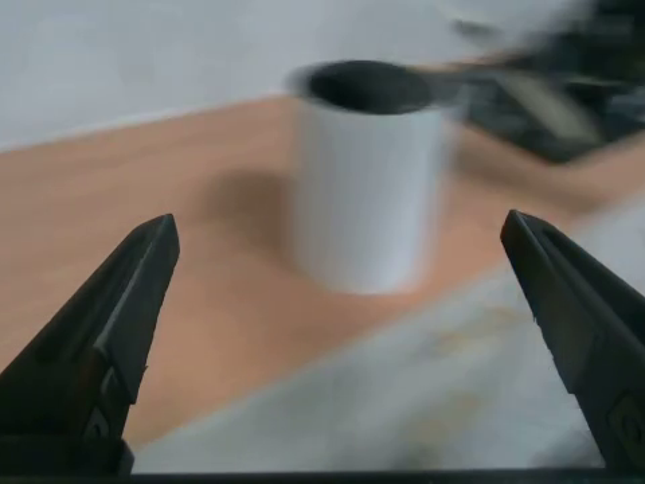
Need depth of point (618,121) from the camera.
855 millimetres or so.

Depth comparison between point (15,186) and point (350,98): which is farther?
The farther one is point (15,186).

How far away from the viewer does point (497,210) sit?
Close to 600 millimetres.

